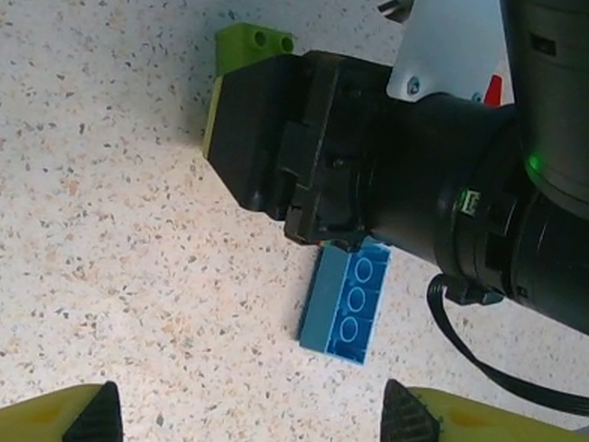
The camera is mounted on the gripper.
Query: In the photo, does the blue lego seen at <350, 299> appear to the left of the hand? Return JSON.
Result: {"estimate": false}
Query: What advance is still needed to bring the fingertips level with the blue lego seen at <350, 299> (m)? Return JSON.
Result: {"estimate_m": 0.185}
